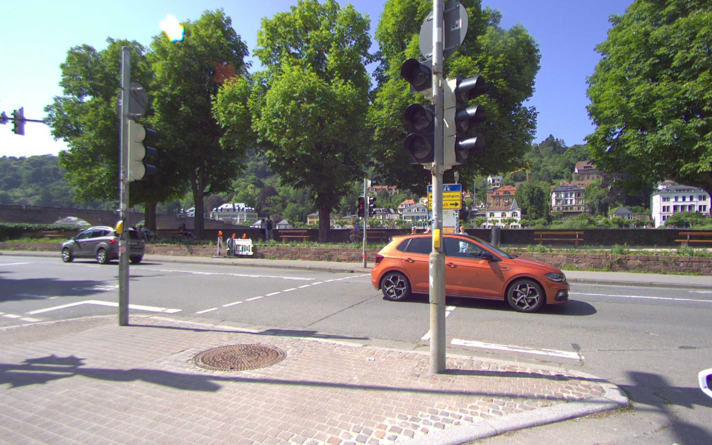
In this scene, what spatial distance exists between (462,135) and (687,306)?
22.2 ft

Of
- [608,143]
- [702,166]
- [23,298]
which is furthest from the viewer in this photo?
[608,143]

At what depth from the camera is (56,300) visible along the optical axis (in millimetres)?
7814

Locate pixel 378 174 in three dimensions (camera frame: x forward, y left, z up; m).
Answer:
(22.66, -1.35, 2.83)

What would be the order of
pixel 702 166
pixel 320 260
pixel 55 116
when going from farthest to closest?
pixel 55 116
pixel 702 166
pixel 320 260

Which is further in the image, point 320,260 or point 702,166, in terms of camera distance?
point 702,166

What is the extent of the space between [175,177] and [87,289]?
2706cm

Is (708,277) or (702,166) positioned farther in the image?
(702,166)

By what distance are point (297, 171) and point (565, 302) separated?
21.9 metres

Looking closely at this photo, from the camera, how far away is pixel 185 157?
28635 millimetres

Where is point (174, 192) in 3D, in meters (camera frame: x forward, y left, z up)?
(36.27, 17.69, 2.84)

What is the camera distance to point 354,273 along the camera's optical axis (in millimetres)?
8293

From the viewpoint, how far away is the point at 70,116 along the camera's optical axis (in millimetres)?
26474

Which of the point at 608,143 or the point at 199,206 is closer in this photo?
the point at 608,143

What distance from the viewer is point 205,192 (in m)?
30.7

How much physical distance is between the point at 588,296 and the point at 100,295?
1084 centimetres

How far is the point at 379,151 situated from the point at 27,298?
616 inches

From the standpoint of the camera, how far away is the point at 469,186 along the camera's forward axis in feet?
81.8

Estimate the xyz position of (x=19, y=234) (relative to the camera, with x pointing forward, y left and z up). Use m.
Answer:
(33.63, 30.37, -1.04)

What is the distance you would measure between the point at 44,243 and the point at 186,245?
47.9ft

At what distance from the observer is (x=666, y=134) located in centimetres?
1716

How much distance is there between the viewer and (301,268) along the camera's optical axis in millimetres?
15682

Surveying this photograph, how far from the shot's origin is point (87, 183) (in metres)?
30.0
